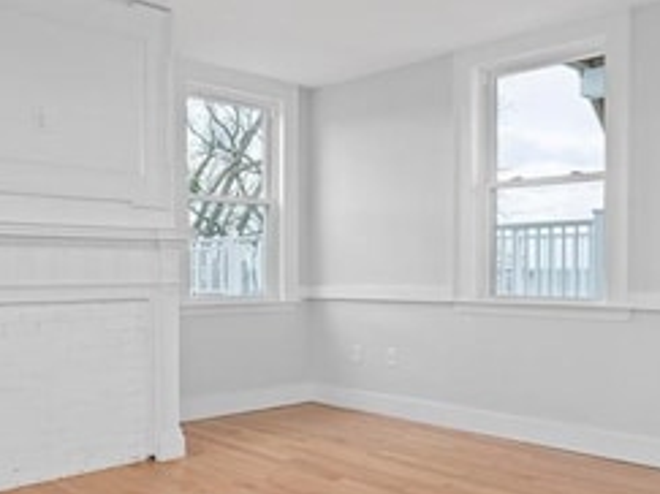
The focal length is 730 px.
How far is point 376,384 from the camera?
520 centimetres

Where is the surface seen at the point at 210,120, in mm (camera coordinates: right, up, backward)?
(-873, 884, -5074)

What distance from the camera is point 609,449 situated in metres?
4.10

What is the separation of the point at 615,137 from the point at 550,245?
0.72 m

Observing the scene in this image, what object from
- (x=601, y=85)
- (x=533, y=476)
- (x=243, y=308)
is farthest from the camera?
(x=243, y=308)

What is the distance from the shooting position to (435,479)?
11.7 ft

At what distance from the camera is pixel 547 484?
3538mm

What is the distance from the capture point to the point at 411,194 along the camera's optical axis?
5073mm

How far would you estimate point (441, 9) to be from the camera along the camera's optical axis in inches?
160

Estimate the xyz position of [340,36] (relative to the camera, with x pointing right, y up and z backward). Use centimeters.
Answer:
(3, 126, -445)

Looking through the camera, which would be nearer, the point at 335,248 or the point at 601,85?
the point at 601,85

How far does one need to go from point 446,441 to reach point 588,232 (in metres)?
1.45

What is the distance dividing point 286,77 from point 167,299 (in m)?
2.19

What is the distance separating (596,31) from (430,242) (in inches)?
61.6

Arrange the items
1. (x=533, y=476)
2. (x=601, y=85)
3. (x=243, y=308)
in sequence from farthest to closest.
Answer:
(x=243, y=308)
(x=601, y=85)
(x=533, y=476)

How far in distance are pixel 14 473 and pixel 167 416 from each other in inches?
33.7

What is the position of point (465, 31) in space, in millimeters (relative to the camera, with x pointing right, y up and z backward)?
(755, 1258, -4449)

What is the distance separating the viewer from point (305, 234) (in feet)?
18.5

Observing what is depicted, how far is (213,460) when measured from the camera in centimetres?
376

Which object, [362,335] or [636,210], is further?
[362,335]

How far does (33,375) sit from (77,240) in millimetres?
680

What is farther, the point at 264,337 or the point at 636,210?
the point at 264,337

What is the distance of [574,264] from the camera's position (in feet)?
14.5
